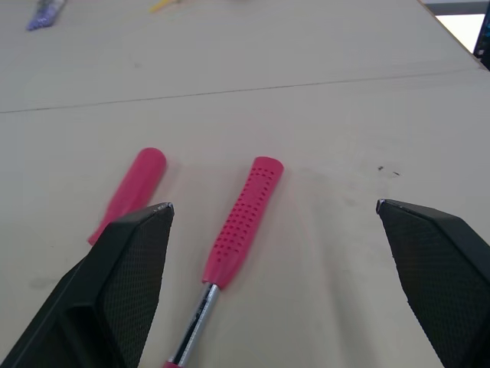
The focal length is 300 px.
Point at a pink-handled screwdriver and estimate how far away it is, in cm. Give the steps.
Position in the image: (235, 238)
Edge pixels: (208, 258), (237, 271)
Span in pixels = sqrt((237 - 208)^2 + (271 - 258)^2) = 32 px
True span: about 1.9 cm
Depth = focal length * true span / span in pixels = 300 * 1.9 / 32 = 17.8 cm
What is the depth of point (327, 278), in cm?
17.3
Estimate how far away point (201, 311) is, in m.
0.165
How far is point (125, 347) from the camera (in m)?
0.064
